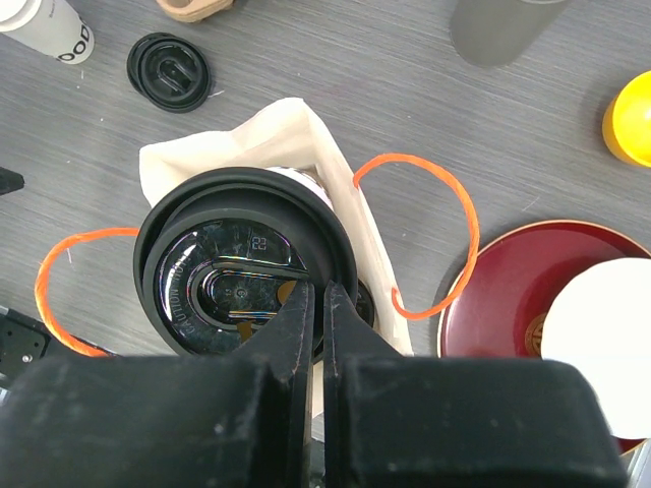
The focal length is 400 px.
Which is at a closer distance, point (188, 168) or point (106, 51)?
point (188, 168)

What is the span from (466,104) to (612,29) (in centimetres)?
20.6

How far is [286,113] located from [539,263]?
39.7 centimetres

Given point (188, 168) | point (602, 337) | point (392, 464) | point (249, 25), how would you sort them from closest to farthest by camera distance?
point (392, 464) → point (188, 168) → point (602, 337) → point (249, 25)

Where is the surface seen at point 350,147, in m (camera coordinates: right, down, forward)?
(0.030, -0.125, 0.519)

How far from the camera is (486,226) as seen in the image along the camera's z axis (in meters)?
0.510

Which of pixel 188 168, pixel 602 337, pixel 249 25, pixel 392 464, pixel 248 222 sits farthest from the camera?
pixel 249 25

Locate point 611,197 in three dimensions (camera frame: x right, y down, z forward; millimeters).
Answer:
(363, -58, 503)

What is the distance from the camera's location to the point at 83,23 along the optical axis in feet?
1.692

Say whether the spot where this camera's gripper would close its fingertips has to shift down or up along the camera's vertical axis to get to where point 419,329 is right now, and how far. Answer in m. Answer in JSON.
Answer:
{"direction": "down", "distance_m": 0.094}

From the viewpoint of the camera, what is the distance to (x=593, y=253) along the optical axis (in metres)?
0.499

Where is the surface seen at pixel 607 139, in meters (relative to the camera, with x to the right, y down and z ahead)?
(0.334, -0.124, 0.469)

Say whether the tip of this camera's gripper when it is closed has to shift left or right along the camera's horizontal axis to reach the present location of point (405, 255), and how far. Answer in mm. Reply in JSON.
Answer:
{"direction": "right", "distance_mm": 104}

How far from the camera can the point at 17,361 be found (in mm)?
528

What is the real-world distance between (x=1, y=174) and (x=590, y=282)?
0.606 meters

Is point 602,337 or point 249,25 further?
point 249,25

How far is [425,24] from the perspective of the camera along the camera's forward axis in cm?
51.4

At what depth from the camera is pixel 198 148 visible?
0.260m

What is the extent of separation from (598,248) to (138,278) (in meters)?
0.540

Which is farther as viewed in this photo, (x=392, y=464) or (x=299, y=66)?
(x=299, y=66)

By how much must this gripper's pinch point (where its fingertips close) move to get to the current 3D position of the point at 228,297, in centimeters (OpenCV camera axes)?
(-3.5, 0.3, 0.3)

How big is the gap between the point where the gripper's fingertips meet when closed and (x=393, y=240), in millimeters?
377

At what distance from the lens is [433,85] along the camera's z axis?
514 mm

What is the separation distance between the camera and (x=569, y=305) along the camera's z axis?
46.6 centimetres

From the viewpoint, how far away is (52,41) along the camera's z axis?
0.473 m

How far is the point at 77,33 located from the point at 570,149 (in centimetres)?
64.4

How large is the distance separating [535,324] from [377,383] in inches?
21.51
